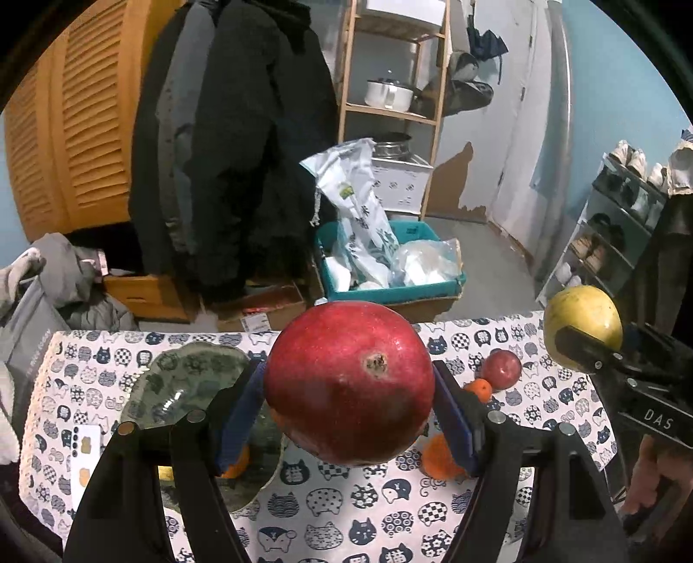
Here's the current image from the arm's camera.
Please estimate how far point column 159, row 188 lies from point column 194, row 112.
A) 1.7in
B) 0.8in
C) 3.5in
D) 7.1in
D)
Out of point column 281, row 513 and point column 214, row 257, which one is the farther away?
A) point column 281, row 513
B) point column 214, row 257
B)
When you look at this photo, can you tell me which of the two, point column 460, row 172 or point column 159, row 188, is positioned farther away from the camera that took it?
A) point column 159, row 188
B) point column 460, row 172
B)
Of point column 194, row 112 and point column 236, row 486, which is a longer way from the camera?
A) point column 194, row 112
B) point column 236, row 486
A)
